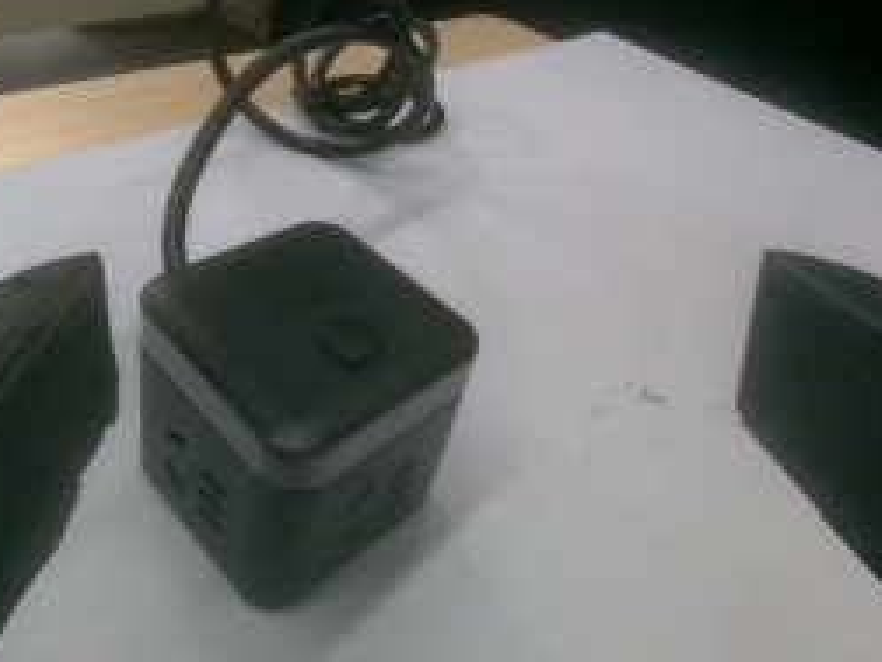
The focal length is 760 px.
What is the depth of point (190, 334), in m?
0.16
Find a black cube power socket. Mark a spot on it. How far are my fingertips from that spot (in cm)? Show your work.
Where the fingertips would meet: at (418, 292), depth ~ 11.4 cm
Black cube power socket: at (302, 408), depth ~ 14.7 cm
Forward = object depth - fingertip depth = 14.7 - 11.4 = 3.3 cm
Right of the fingertips ~ -1.9 cm
Down from the fingertips ~ 2.4 cm
Total distance = sqrt(forward**2 + right**2 + down**2) = sqrt(3.3**2 + (-1.9)**2 + 2.4**2) = 4.5 cm
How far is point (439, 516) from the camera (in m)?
0.20
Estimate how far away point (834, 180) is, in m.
0.42
